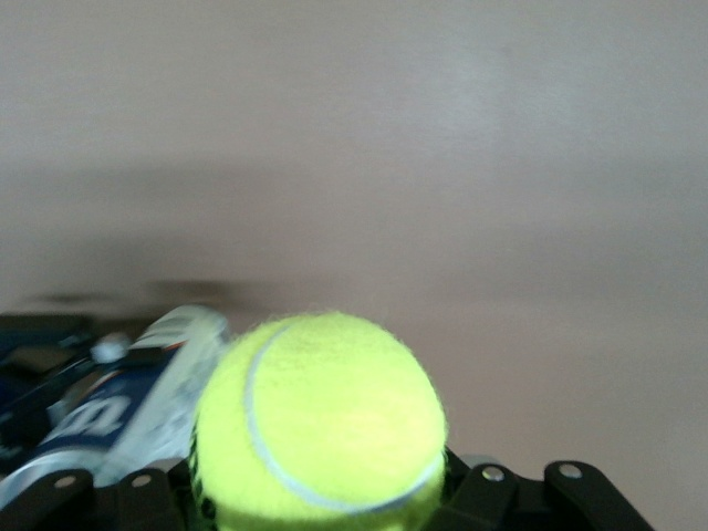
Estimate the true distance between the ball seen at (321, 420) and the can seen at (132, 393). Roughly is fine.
0.20 m.
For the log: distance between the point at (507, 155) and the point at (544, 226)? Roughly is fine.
0.08 m.
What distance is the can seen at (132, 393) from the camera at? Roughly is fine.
0.26 m.
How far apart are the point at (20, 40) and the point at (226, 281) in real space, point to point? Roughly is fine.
0.24 m.
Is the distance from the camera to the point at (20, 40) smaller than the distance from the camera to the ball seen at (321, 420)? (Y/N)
N.
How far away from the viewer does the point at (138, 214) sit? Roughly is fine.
0.36 m.
